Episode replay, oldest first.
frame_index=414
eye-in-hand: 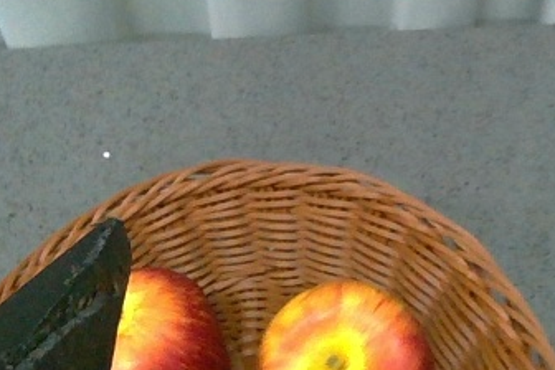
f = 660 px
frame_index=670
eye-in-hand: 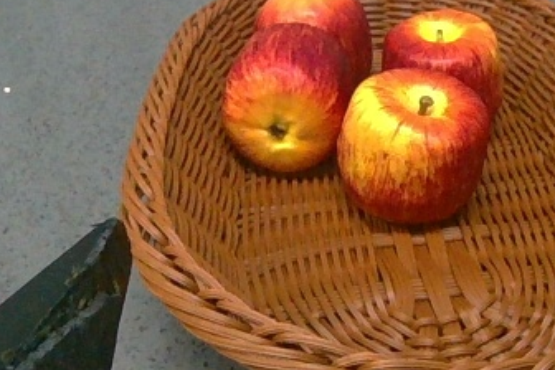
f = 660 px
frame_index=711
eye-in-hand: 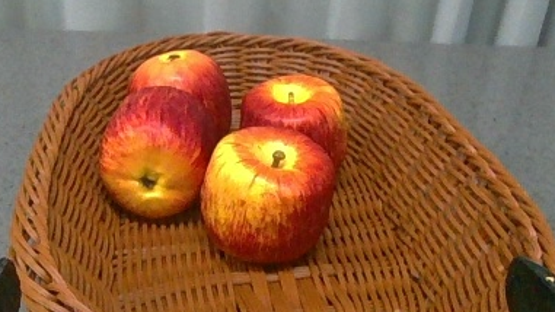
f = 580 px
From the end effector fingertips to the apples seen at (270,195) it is 17.7 centimetres.
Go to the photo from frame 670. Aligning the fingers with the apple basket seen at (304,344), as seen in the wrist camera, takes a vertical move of 8.2 centimetres down.
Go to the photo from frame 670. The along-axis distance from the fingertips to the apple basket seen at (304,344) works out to 4.5 centimetres.
